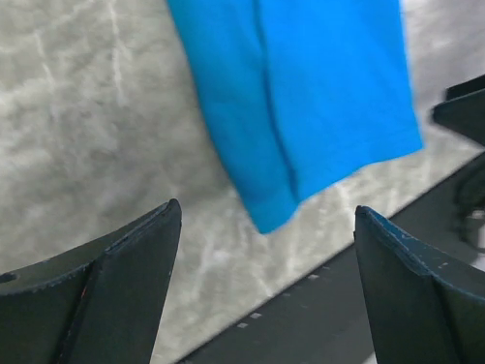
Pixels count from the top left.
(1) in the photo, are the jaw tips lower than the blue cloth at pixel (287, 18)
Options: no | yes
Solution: yes
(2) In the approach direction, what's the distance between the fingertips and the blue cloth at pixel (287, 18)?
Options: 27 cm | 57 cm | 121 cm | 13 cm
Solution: 13 cm
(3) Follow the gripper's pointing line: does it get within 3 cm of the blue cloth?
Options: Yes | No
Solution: Yes
